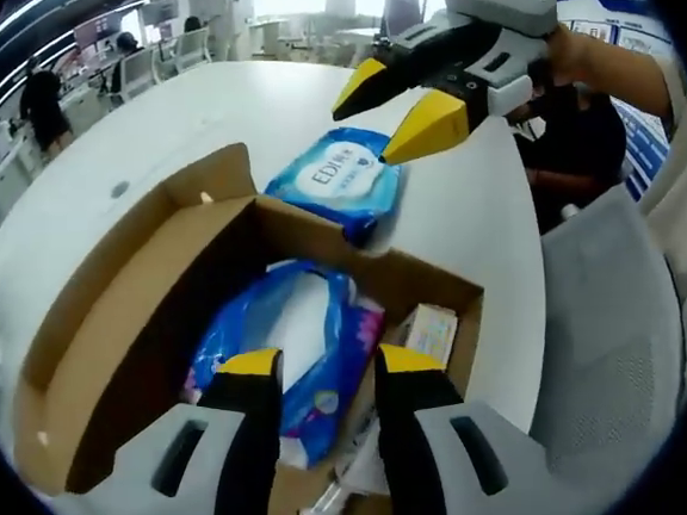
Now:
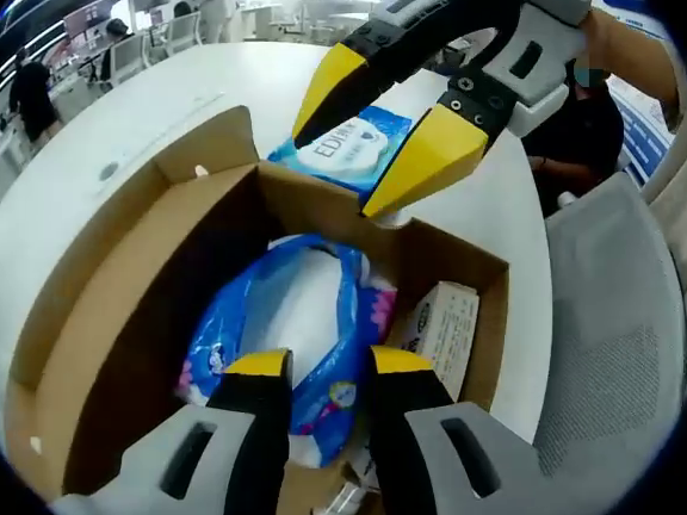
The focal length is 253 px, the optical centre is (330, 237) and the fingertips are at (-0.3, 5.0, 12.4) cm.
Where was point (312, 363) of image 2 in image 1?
[301, 371]
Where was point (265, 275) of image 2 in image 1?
[262, 295]
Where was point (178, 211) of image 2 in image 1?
[185, 236]
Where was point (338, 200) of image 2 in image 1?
[327, 232]
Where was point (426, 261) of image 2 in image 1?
[407, 286]
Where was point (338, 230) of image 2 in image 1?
[327, 258]
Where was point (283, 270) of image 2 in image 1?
[278, 290]
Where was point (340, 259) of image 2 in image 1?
[329, 282]
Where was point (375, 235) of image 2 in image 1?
[360, 262]
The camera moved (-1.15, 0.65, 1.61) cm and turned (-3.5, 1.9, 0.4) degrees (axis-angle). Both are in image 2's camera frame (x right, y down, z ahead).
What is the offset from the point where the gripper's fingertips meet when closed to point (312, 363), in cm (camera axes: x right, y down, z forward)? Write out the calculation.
In image 1: (301, 371)
Lens distortion: too large to triangulate
Estimated depth ≈ 11.4 cm
Right of the camera ≈ -0.9 cm
Down from the camera ≈ 6.2 cm
Offset = (right, down, depth) - fingertips = (-0.9, 6.2, 11.4) - (-0.3, 5.0, 12.4) = (-0.6, 1.2, -1.0) cm
Between the fingers? maybe
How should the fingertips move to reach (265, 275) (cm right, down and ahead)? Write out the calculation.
In image 1: (262, 295)
Lens distortion: too large to triangulate
Estimated depth ≈ 13.5 cm
Right of the camera ≈ -3.6 cm
Down from the camera ≈ 2.1 cm
Offset = (right, down, depth) - fingertips = (-3.6, 2.1, 13.5) - (-0.3, 5.0, 12.4) = (-3.3, -2.9, 1.1) cm
Between the fingers? no
